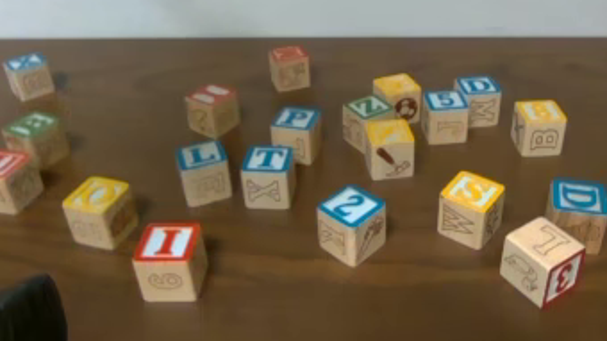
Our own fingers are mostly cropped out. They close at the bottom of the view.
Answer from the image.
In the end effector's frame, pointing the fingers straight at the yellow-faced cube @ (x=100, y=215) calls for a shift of 14.7 centimetres left and 12.1 centimetres down.
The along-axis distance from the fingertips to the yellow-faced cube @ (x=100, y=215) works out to 21.0 centimetres.
